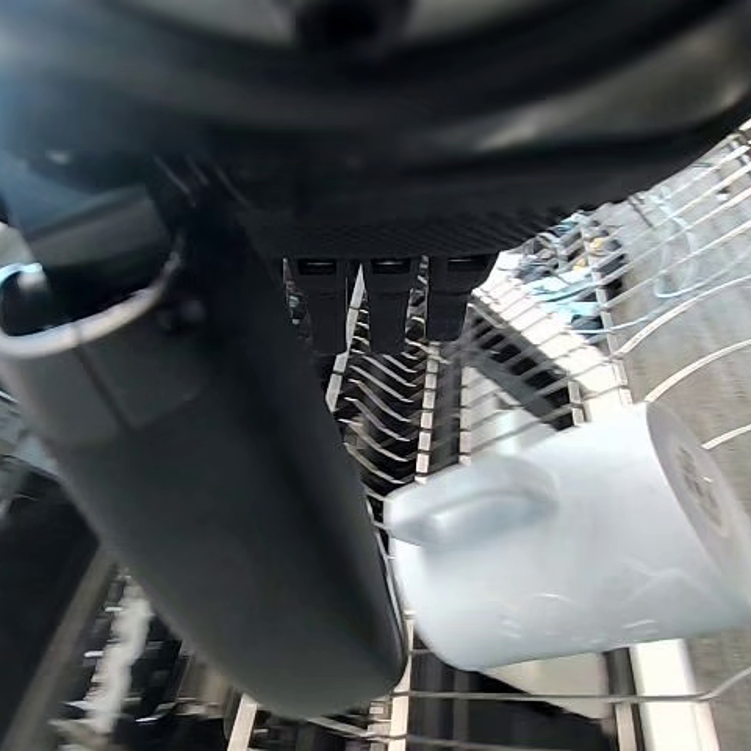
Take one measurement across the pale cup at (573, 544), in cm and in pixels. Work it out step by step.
Physical span ≈ 8.4 cm
Edge pixels: (539, 442), (609, 650)
Span in pixels = √((609 − 539)² + (650 − 442)²) = 219 px
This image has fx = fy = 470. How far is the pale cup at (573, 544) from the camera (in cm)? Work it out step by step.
Depth = focal length × physical span / span in pixels = 470 × 8.4 / 219 = 18.0 cm
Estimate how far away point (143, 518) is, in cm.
5.7
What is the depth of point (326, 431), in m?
0.07
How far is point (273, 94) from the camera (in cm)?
4.6
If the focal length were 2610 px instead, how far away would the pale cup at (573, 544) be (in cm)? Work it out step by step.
Depth = focal length × physical span / span in pixels = 2610 × 8.4 / 219 = 100.1 cm
